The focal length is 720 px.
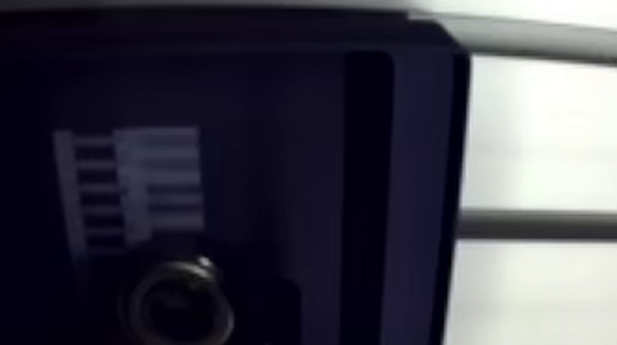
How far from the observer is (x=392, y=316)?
6.35 inches

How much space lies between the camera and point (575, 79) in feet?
0.55

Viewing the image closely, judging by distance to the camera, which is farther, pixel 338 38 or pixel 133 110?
pixel 133 110

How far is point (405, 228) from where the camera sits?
15.3cm

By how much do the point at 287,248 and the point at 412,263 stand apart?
36mm

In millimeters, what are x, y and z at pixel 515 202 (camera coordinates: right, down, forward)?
(54, 7, 181)

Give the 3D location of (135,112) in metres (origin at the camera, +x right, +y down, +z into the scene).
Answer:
(-0.040, -0.014, 0.163)

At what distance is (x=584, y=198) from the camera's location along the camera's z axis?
18.1cm

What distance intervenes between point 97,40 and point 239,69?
35 millimetres

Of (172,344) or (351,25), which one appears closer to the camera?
(351,25)

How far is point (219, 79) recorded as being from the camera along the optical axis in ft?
0.53

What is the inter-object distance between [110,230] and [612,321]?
146 mm

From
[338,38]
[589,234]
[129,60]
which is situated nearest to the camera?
[338,38]

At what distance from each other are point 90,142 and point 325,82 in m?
0.06

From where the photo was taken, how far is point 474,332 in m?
0.20

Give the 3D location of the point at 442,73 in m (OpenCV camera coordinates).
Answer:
(0.026, -0.020, 0.139)

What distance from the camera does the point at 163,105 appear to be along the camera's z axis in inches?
6.41

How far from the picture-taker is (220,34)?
5.52 inches

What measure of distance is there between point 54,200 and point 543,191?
125 mm

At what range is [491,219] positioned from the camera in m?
0.19

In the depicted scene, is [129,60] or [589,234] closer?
[129,60]

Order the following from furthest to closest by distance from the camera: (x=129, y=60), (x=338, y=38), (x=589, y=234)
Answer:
1. (x=589, y=234)
2. (x=129, y=60)
3. (x=338, y=38)

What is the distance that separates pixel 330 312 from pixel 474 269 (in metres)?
0.04
